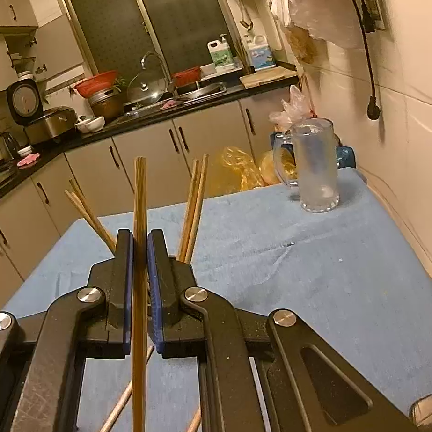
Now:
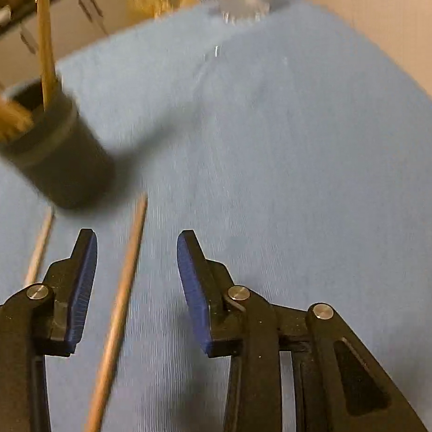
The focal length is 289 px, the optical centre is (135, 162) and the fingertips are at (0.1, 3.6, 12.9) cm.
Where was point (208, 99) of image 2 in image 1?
[280, 283]
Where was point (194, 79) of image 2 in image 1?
[272, 265]
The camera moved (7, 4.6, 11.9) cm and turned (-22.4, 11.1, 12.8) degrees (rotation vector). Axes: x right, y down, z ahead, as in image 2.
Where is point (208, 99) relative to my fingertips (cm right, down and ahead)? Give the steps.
In image 1: (280, 283)
Lens distortion: too large to triangulate
Depth by eye ≈ 27.8 cm
Right of the camera ≈ 7.3 cm
Down from the camera ≈ -6.4 cm
From the fingertips = (right, down, depth) − fingertips = (7.3, -6.4, 27.8) − (0.1, 3.6, 12.9) = (7.2, -10.0, 14.9) cm
If I closed now, would that point be between the fingertips? no
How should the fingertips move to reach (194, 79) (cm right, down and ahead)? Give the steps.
In image 1: (272, 265)
Lens distortion: too large to triangulate
Depth by eye ≈ 31.0 cm
Right of the camera ≈ 6.6 cm
Down from the camera ≈ -9.4 cm
From the fingertips = (right, down, depth) − fingertips = (6.6, -9.4, 31.0) − (0.1, 3.6, 12.9) = (6.5, -13.0, 18.1) cm
If I closed now, would that point be between the fingertips? no
